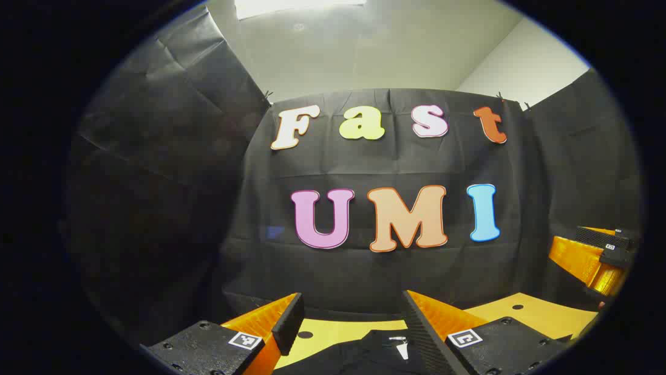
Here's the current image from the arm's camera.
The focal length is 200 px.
<question>What is the distance between the camera and the spot at pixel (500, 233)?</question>
<answer>59.2cm.</answer>
<question>Which of the spot at pixel (392, 240) or the spot at pixel (285, 68) is the shorter distance from the camera?</question>
<answer>The spot at pixel (392, 240).</answer>
<question>Need the closer of the spot at pixel (504, 185) and the spot at pixel (265, 182) to the camera.</question>
<answer>The spot at pixel (504, 185).</answer>
<question>Estimate depth: the spot at pixel (335, 81).</question>
<answer>217.3cm.</answer>
<question>Please tell me the depth of the spot at pixel (348, 116) as seen from the camera.</question>
<answer>97.0cm.</answer>
<question>How far apart, point to point, are the spot at pixel (285, 68) and the spot at pixel (335, 81)?</question>
<answer>68.0cm.</answer>
<question>Estimate how far the spot at pixel (504, 185) lies from the spot at pixel (265, 182) in the physical scene.</question>
<answer>120.9cm.</answer>
